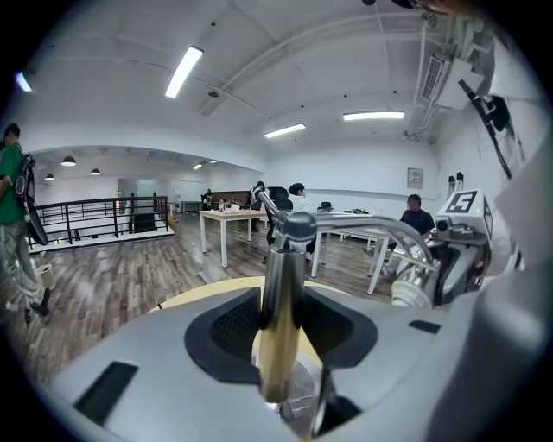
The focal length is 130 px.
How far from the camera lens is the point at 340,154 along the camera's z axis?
362.7 cm

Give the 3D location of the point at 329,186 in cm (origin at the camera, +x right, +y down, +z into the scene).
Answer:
(162.9, -117.4, 396.2)

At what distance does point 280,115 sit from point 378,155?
3023 millimetres

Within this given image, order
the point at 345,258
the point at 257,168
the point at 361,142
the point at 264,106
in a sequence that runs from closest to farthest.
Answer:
the point at 345,258 → the point at 264,106 → the point at 361,142 → the point at 257,168

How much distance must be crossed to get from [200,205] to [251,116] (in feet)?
14.155

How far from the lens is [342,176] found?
3692 millimetres

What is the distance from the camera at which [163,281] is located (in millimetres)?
1168

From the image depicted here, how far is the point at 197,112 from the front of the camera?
2.656 m

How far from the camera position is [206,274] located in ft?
4.999

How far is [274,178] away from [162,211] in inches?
162.10

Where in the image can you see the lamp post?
(282, 320)

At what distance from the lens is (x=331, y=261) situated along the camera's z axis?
2216 mm

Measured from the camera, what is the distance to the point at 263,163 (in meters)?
4.955

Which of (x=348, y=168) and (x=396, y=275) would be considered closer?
(x=396, y=275)

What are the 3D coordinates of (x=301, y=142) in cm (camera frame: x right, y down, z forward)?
(77.3, -270.6, 394.2)

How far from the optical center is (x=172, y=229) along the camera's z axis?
3234 mm

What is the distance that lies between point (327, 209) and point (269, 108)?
3398mm

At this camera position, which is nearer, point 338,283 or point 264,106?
point 338,283
